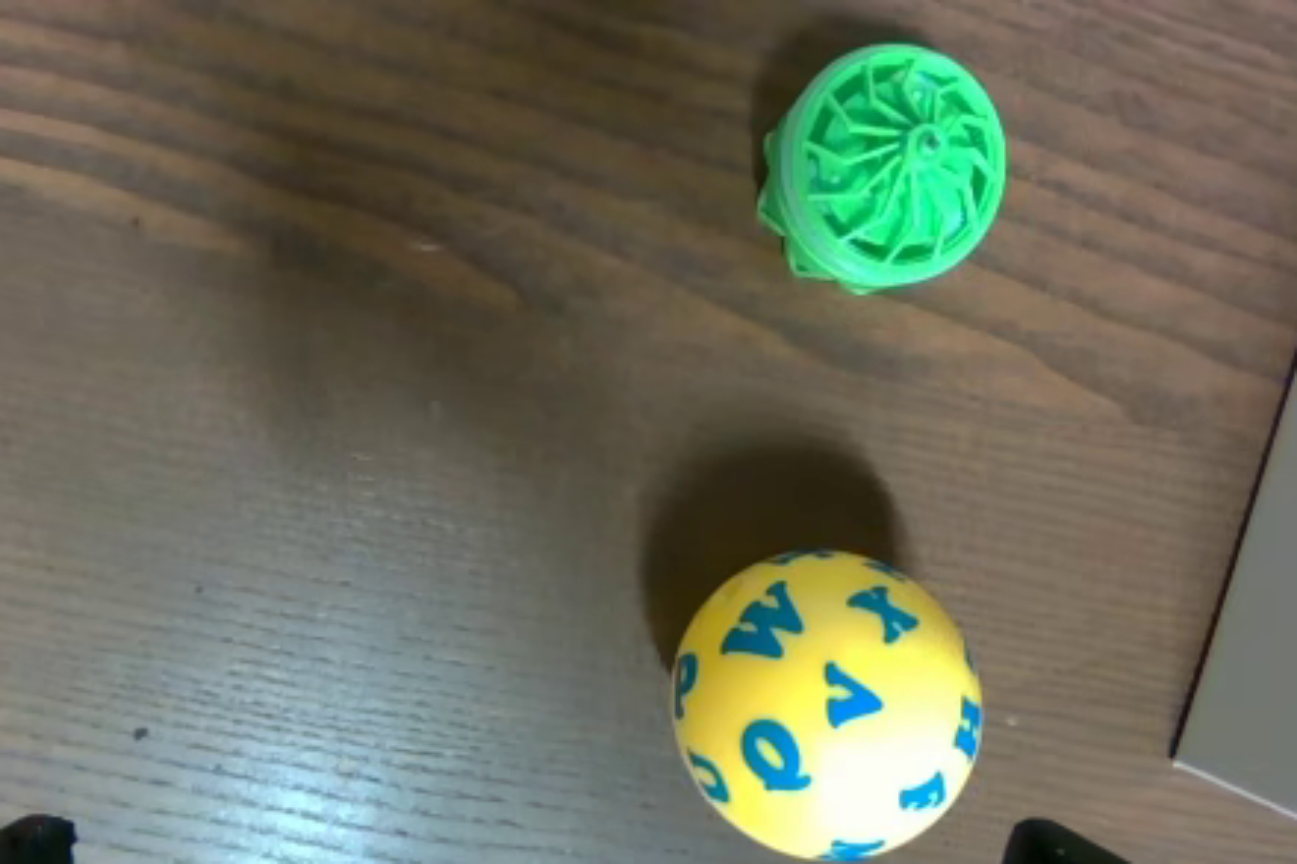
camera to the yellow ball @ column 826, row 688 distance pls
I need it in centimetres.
18.2 centimetres
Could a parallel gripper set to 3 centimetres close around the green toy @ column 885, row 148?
No
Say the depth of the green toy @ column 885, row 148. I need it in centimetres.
20.5 centimetres
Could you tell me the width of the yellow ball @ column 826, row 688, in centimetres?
6.0 centimetres
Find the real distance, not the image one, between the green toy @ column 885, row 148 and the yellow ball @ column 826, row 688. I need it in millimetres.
117 millimetres
